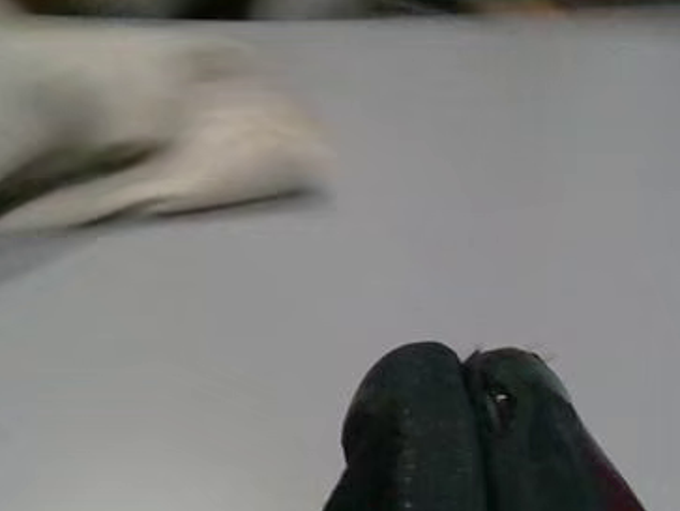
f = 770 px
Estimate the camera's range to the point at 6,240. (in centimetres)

32.1 centimetres

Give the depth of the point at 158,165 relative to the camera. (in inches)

14.5 inches

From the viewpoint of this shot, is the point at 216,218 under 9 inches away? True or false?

false

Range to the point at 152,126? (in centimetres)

39.5 centimetres

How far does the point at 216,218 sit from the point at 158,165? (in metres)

0.048 metres

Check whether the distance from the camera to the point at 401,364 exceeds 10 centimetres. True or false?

false

